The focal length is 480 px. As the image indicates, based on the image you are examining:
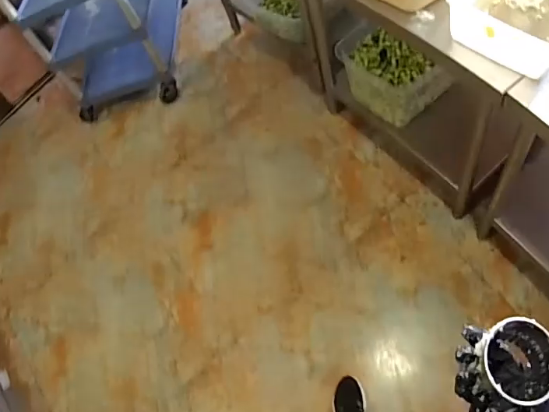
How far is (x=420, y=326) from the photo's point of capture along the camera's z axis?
1.519 meters

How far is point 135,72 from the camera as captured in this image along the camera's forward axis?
1983 mm

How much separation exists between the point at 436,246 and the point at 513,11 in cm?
88.4

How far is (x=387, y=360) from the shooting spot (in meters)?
1.487

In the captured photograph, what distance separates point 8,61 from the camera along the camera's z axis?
2.655 m

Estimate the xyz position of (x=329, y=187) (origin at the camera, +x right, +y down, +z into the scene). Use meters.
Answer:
(0.212, -0.074, 1.842)

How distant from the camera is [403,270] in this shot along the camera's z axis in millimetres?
1616

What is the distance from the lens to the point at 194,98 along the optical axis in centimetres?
220.6

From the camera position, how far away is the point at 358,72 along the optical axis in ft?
5.252

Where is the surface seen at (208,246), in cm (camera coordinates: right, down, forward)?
(-25.4, 15.3, 182.4)

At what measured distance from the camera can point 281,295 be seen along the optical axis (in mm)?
1669

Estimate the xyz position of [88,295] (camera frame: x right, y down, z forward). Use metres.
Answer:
(-0.778, 0.353, 1.857)

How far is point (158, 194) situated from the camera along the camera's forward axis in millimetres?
2016

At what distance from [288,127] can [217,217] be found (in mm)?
481
